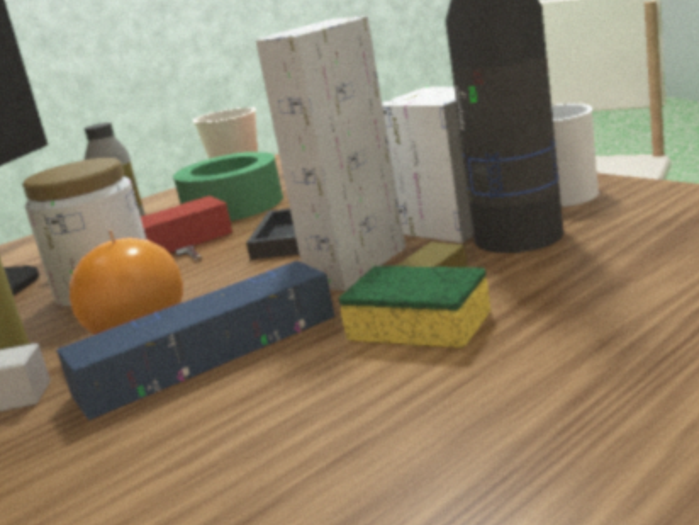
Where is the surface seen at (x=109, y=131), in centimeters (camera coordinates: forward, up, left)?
(92.8, 14.5, 26.4)

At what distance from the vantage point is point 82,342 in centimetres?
55.5

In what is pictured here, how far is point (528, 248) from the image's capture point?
0.659 m

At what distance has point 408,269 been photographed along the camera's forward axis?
580 mm

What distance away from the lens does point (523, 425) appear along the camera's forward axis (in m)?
0.434

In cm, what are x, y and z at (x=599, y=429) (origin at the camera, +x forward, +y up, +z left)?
(41.8, -8.5, -12.8)

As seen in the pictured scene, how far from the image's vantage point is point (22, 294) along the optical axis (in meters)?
0.782

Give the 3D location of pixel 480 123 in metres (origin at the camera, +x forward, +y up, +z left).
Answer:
(0.631, 0.108, -0.102)

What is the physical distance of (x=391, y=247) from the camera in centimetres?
69.9

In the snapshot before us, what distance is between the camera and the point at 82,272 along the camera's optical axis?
60.3cm

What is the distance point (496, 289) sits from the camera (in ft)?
1.975

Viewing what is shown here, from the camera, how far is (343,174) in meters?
0.637
